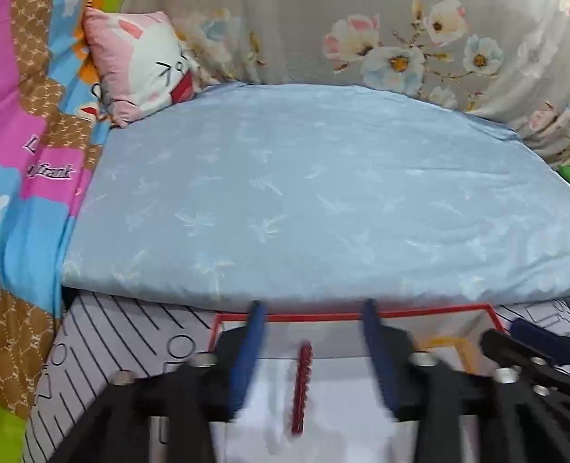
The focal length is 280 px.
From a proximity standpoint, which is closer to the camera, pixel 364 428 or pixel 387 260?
pixel 364 428

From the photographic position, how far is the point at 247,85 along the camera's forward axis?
0.847 meters

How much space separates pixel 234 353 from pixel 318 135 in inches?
20.86

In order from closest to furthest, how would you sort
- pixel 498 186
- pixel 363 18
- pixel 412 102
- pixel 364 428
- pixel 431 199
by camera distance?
pixel 364 428, pixel 431 199, pixel 498 186, pixel 363 18, pixel 412 102

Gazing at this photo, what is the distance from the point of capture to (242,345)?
0.091 metres

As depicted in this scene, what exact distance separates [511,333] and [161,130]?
65.6 cm

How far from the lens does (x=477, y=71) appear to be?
2.321 feet

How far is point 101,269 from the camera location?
0.804 ft

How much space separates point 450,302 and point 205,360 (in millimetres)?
250

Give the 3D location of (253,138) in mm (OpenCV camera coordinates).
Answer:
(-62, -176, 513)

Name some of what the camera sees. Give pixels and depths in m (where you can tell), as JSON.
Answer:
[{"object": "dark red bracelet", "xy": [301, 389]}, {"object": "box", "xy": [352, 320], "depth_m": 0.193}]

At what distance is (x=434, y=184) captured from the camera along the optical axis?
16.55 inches

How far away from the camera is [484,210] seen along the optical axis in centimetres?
37.3

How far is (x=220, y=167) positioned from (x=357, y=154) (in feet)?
0.802

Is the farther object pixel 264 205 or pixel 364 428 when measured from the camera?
pixel 264 205

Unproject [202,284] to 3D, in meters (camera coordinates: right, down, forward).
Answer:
(-0.075, 0.048, 0.246)

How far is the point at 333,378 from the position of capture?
8.29 inches

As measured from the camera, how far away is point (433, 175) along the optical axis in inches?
17.72
